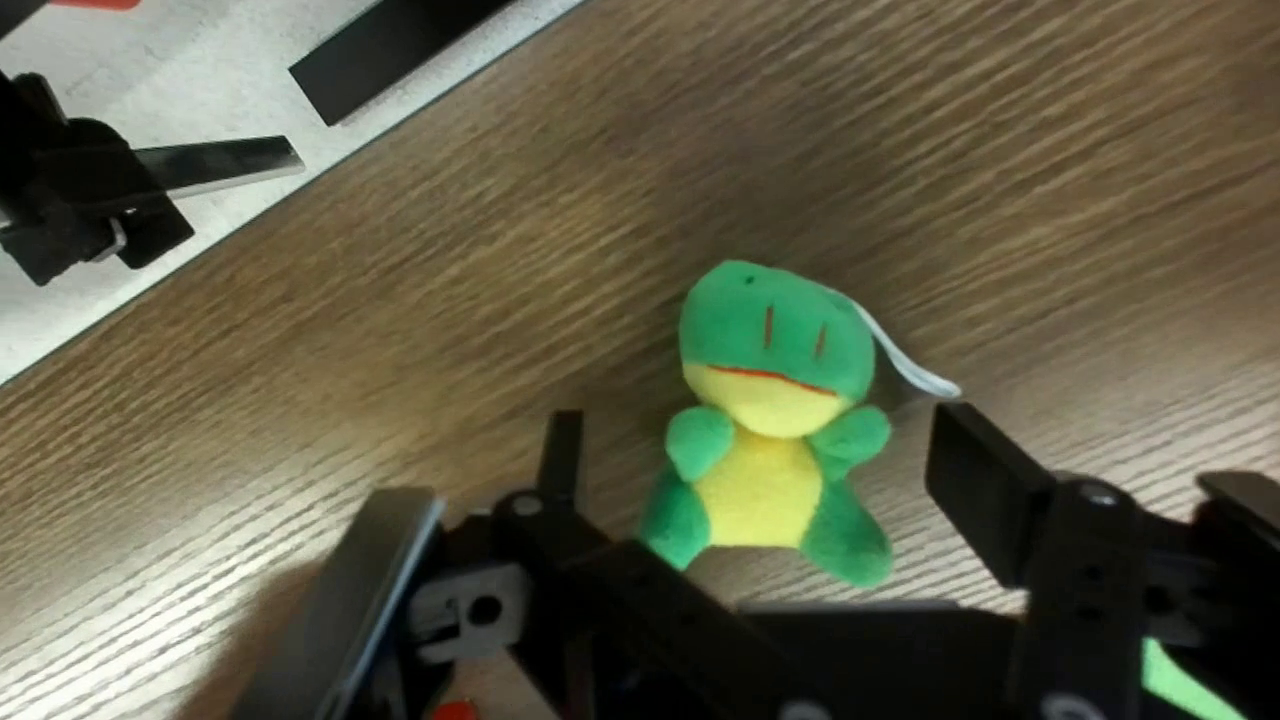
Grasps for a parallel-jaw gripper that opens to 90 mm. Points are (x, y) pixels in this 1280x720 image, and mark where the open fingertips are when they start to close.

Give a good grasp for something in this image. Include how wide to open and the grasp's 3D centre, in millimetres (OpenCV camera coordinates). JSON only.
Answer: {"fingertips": [[590, 461], [929, 356]], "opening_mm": 78, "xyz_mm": [25, 11, 163]}

